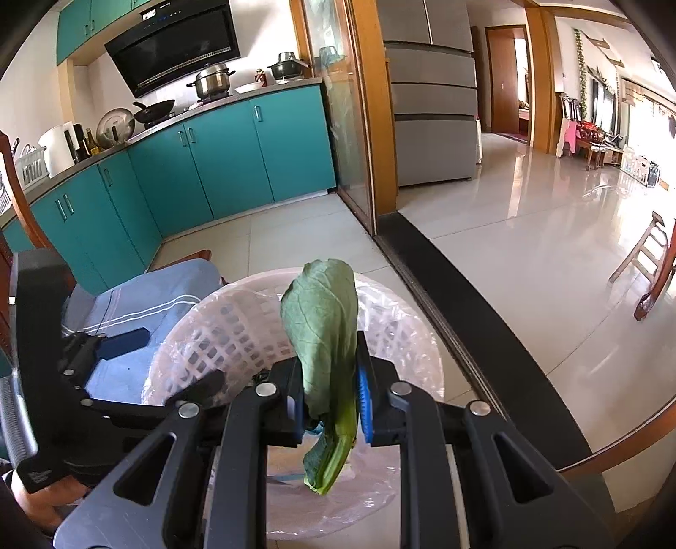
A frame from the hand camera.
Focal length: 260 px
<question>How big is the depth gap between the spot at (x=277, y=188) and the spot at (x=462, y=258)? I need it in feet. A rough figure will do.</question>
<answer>2</answer>
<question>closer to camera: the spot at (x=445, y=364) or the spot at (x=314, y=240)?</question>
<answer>spot at (x=445, y=364)</answer>
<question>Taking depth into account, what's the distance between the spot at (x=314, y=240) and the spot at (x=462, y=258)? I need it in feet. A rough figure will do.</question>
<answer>2</answer>
